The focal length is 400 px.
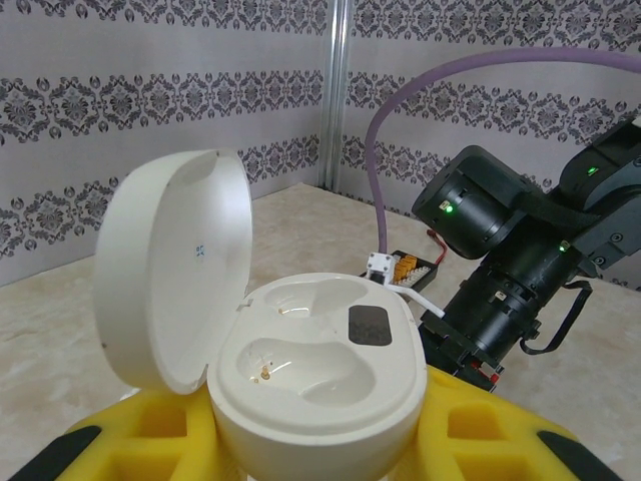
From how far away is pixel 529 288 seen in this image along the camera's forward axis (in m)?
0.280

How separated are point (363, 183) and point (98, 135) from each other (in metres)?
0.549

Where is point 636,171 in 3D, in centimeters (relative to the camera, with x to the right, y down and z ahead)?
(19.6, -4.4, 23.6)

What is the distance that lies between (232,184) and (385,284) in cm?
25.1

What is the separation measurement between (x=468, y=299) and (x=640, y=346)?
1.011 ft

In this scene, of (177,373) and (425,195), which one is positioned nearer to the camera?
(177,373)

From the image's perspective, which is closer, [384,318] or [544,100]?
[384,318]

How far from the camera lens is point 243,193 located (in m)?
0.100

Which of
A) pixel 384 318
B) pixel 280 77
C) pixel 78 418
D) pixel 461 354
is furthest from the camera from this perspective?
pixel 280 77

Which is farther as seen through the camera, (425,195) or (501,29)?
(501,29)

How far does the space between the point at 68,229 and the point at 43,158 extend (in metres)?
0.099

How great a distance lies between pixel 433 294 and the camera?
524mm

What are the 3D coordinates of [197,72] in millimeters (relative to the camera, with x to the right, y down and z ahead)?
(-180, -265, 607)

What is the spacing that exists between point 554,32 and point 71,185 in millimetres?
727

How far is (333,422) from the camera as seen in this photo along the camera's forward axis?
0.057m

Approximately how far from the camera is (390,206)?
2.862ft

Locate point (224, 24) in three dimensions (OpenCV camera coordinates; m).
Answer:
(-0.139, -0.343, 0.613)

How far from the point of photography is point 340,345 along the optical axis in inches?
2.93

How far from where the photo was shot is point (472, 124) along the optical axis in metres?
0.707

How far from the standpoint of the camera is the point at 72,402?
343mm

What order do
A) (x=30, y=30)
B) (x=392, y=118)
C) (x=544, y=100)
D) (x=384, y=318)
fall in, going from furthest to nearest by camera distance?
(x=392, y=118) → (x=544, y=100) → (x=30, y=30) → (x=384, y=318)

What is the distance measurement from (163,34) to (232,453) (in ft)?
2.014

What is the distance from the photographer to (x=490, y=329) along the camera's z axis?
0.284 meters
